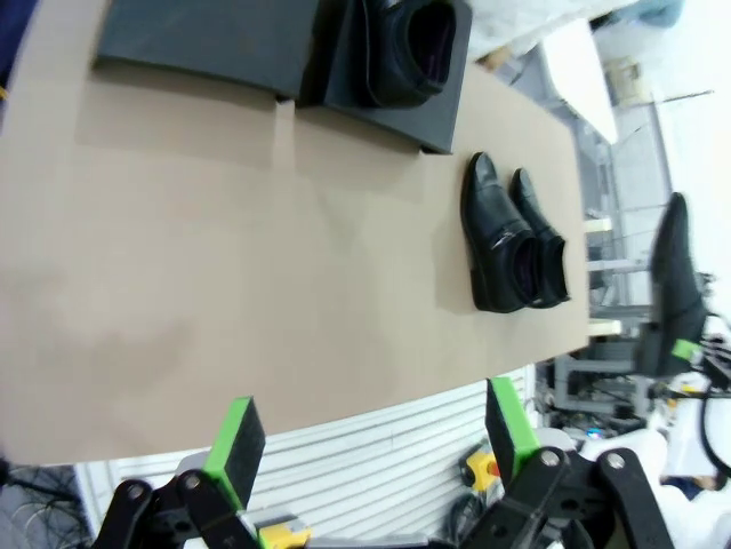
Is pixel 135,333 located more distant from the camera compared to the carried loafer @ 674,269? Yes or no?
No
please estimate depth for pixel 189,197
About 0.386 meters
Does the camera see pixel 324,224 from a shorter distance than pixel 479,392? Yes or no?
Yes
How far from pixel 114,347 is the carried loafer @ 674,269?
About 0.661 meters
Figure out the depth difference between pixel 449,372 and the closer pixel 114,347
About 0.295 meters
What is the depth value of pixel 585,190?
About 3.438 meters
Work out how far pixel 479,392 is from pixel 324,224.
About 0.598 meters
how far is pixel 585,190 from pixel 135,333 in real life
About 3.923 meters
